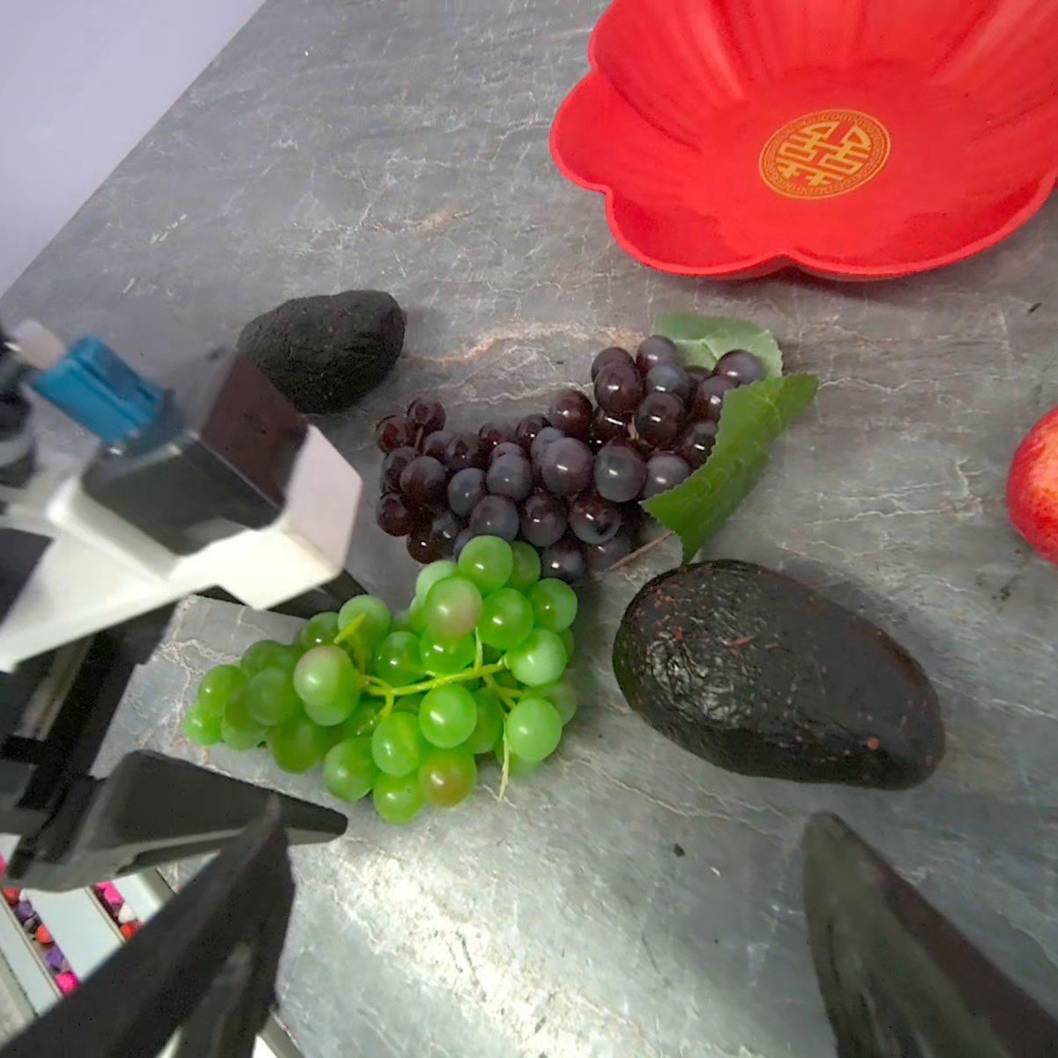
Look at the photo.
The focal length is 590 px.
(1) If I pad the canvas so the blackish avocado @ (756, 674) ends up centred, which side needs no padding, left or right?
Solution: left
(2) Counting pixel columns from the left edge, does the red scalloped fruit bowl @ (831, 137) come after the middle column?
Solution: yes
